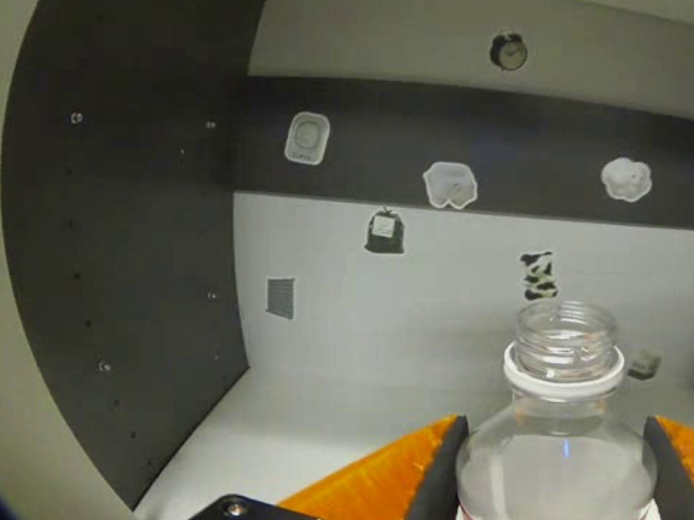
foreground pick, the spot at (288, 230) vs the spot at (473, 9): spot at (473, 9)
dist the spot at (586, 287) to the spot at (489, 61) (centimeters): 24.5
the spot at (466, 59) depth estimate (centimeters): 34.5
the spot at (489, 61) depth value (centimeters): 34.0
